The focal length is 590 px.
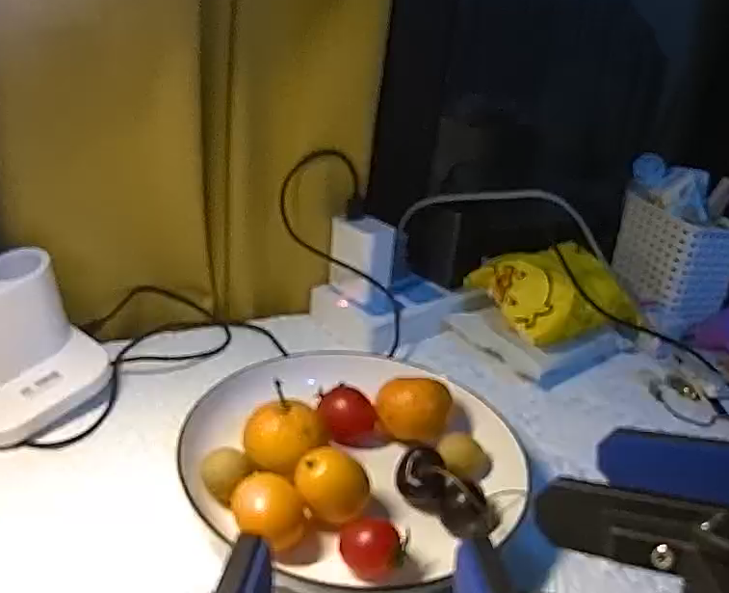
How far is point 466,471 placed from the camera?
0.294m

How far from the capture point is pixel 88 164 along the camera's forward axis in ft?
1.099

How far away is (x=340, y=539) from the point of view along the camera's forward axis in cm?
23.4

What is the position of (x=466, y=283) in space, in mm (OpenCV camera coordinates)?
(77, -11, 447)

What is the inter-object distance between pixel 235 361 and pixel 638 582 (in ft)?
0.945

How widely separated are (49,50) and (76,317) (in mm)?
188

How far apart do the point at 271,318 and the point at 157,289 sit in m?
0.091

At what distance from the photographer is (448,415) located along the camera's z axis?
31.2 cm

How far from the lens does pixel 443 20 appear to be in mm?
466

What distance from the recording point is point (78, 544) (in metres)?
0.233

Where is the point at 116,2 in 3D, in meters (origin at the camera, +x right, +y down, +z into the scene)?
(-0.136, -0.172, 0.283)

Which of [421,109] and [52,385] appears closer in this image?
[52,385]

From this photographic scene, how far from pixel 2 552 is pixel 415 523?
202 millimetres

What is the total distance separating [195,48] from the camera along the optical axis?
0.314 metres

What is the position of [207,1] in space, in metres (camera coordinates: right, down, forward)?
(-0.093, -0.184, 0.321)

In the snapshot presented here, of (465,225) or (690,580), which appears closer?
(690,580)

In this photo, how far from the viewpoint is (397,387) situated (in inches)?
12.29

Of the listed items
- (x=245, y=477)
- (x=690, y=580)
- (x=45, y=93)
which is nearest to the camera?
(x=690, y=580)

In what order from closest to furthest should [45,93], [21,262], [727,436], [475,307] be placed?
1. [45,93]
2. [21,262]
3. [727,436]
4. [475,307]

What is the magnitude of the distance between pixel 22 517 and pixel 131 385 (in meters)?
0.127

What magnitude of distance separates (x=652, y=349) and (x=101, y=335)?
0.440m

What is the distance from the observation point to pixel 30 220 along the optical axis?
33.8cm

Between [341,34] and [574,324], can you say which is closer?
[341,34]
